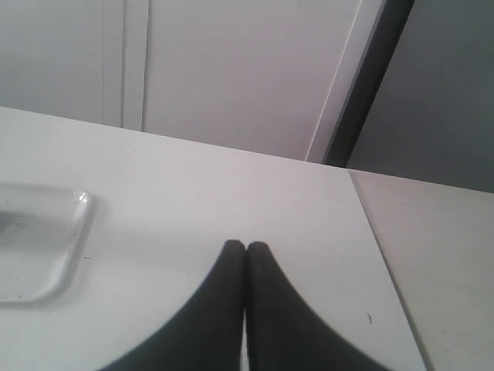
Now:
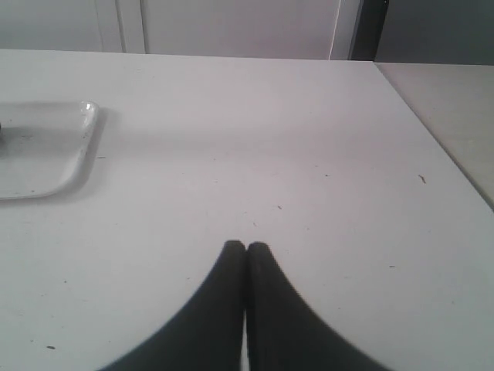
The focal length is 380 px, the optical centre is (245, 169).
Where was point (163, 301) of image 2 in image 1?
out of view
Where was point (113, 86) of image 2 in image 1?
[108, 170]
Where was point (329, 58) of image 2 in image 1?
[313, 135]
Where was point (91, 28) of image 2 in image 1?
[94, 76]
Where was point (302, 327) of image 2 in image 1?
on the gripper
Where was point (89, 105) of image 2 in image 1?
[83, 196]
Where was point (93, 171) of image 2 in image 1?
[76, 275]
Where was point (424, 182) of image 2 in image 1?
[371, 322]
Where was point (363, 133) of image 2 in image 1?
[327, 255]
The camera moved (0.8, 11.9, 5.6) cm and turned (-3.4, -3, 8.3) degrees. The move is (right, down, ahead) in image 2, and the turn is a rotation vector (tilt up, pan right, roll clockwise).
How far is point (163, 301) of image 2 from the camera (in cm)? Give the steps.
Match in image 1: out of view, so can't triangulate
Depth: about 28.5 cm
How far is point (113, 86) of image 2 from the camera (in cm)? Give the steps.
Match in image 1: (108, 170)
Lens distortion: small
Without the rotation = (108, 170) rotated by (3.4, 3, -8.3) degrees = (130, 166)
Parallax in y = 166 - 86 = 80 px
Pixels from centre = 166 - 169 = -3 px
Depth = (focal length * move down - pixels from centre * move ahead) / parallax = (380 * 11.9 - (-3) * 5.6) / 80 = (4522 - (-16.8)) / 80 = 4538.8 / 80 = 56.7 cm
